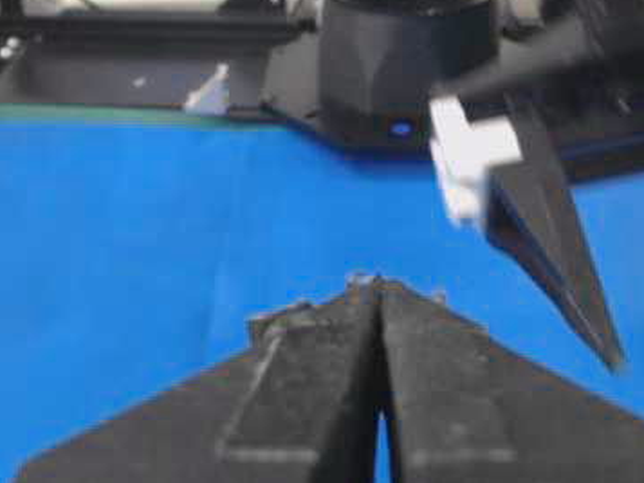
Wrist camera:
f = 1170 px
The spot at <76, 253> sits 68.9cm from the camera.
The direct distance between the spot at <628, 204> and the spot at <275, 217> works out to 22.0cm.
The Euclidean distance from the spot at <482, 2> to the spot at <76, 253> measures 29.6cm.
